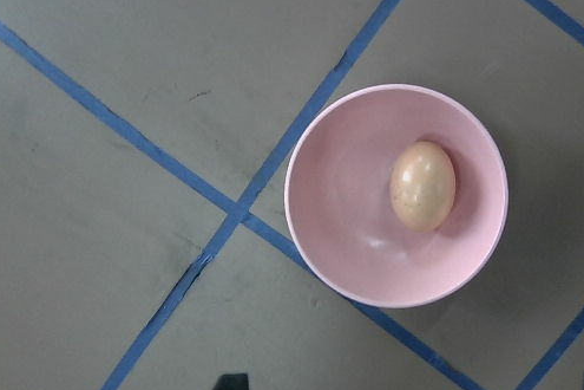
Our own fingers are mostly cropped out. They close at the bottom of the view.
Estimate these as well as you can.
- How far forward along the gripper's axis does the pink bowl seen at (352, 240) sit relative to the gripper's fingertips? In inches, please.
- 8.4 inches.
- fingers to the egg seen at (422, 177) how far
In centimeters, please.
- 21.4 centimeters.
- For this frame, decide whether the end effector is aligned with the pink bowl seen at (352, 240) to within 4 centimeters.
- Yes.
